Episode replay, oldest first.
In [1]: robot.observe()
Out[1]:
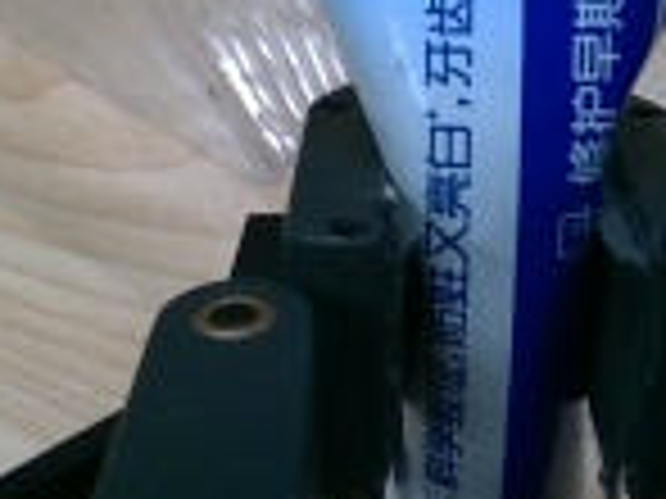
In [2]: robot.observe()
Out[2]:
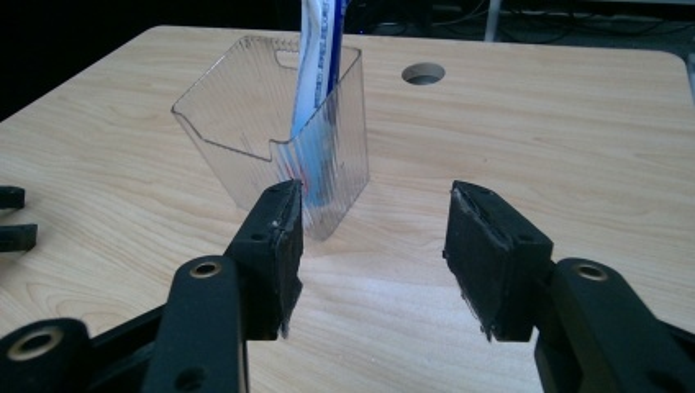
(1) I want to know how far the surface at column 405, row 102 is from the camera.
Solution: Close to 38.5 centimeters.
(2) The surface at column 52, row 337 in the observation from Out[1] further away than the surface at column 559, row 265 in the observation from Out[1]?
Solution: yep
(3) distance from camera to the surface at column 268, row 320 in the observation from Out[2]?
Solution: About 7.7 centimeters.
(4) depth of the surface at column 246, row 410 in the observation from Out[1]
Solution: Its depth is about 6.4 centimeters.
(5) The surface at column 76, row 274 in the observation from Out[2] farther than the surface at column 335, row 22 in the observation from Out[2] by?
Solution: I'd say 10.3 centimeters.
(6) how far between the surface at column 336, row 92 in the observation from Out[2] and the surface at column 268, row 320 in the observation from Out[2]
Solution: About 16.8 centimeters.
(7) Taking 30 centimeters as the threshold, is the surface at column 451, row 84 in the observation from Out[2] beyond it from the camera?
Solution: yep
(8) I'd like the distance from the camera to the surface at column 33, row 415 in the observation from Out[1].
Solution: I'd say 24.7 centimeters.
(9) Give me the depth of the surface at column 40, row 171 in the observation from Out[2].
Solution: Estimated at 41.1 centimeters.
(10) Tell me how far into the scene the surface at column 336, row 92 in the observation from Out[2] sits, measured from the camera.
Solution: It's 21.9 centimeters away.
